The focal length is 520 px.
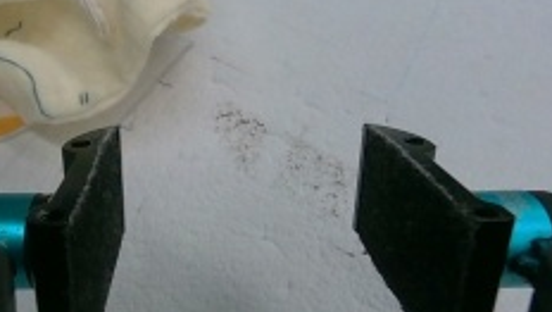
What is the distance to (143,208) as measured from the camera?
0.151 m

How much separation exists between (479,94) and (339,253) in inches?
3.45

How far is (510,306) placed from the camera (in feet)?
0.472

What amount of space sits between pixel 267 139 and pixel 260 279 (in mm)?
49

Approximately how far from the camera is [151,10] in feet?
0.476

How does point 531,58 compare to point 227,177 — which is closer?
point 227,177

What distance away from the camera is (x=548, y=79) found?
0.685 ft

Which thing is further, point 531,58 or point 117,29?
point 531,58

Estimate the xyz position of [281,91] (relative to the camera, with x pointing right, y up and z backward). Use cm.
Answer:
(0.1, 2.3, -18.7)

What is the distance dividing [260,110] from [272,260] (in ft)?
0.182

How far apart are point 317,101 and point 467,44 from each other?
0.232 ft

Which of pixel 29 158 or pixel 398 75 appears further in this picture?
pixel 398 75

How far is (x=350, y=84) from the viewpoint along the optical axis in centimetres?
19.4

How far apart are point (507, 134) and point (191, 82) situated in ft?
0.357

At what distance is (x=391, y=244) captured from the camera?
3.75 inches

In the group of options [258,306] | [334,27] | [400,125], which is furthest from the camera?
[334,27]

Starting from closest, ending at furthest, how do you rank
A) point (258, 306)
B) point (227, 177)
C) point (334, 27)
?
point (258, 306) < point (227, 177) < point (334, 27)

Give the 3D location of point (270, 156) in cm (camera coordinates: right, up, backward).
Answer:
(-0.3, 0.0, -16.9)

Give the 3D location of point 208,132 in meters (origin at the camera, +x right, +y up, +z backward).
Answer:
(-0.023, 0.008, -0.171)

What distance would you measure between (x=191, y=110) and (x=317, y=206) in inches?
2.10

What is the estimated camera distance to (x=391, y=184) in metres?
0.095

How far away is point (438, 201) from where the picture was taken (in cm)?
8.0

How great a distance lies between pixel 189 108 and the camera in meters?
0.176
